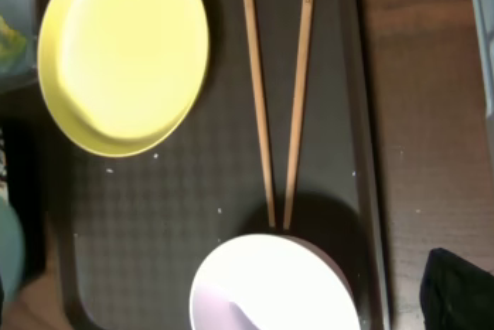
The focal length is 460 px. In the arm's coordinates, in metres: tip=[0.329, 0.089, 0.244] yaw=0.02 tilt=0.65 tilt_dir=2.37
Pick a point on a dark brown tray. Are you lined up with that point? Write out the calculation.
Dark brown tray: pixel (160, 203)
Where the gripper would land if lowered straight down: (377, 182)
Gap right in the picture ≈ -0.178 m
Gap up in the picture ≈ -0.027 m
Picture right, in the arm's axes = (cos(yaw), sin(yaw)) = (cos(0.02), sin(0.02)) = (1.000, 0.020)
Picture up, in the arm's axes = (-sin(yaw), cos(yaw)) = (-0.020, 1.000)
Move = gap right · picture right + gap up · picture up = -0.178 · (1.000, 0.020) + (-0.027) · (-0.020, 1.000) = (-0.177, -0.031) m
Target = tip + move = (0.329, 0.089) + (-0.177, -0.031) = (0.152, 0.058) m
Length of the move = √((-0.177)² + (-0.031)²) = 0.180 m
Lined up (within 0.02 m)? 0.180 ≥ 0.02, so no
